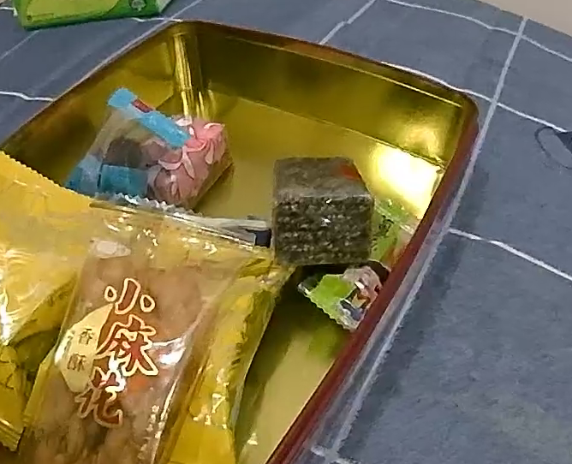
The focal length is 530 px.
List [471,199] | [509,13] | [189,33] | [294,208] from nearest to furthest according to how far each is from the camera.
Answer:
[294,208] < [471,199] < [189,33] < [509,13]

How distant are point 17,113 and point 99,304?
0.237m

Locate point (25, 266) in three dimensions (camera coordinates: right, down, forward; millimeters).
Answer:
(-89, 9, 165)

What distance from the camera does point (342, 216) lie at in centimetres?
19.0

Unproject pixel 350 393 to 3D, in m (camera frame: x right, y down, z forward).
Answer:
(0.024, 0.058, 0.186)

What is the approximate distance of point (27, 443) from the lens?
0.132 m

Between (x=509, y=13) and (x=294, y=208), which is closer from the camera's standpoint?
(x=294, y=208)

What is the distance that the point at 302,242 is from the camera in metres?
0.193

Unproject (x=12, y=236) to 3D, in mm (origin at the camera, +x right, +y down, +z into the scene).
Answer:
(-96, -2, 169)

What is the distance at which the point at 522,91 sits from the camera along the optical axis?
13.07 inches

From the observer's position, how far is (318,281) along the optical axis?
19.8cm

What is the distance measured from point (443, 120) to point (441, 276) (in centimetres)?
7.9

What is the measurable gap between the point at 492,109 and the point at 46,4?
0.362 m

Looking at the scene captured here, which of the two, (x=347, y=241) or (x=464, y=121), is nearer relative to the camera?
(x=347, y=241)

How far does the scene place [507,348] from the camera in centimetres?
19.9

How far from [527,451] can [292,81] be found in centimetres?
21.5

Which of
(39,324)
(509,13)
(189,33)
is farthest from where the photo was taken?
(509,13)

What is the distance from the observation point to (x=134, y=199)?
21.2 cm

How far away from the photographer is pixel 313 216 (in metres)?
0.189

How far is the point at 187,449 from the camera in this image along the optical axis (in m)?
0.142

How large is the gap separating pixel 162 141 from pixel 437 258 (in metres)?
0.129

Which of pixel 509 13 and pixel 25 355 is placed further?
pixel 509 13

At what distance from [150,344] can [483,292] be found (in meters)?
0.146
